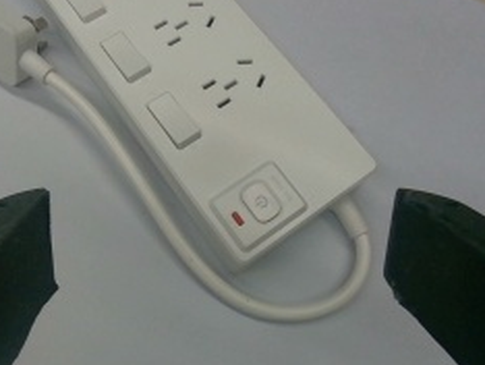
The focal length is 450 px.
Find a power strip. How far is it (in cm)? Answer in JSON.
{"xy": [260, 158], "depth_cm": 21.6}
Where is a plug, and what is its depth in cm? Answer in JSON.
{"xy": [3, 30], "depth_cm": 22.3}
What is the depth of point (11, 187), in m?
0.235
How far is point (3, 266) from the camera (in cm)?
7.6
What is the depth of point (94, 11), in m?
0.239
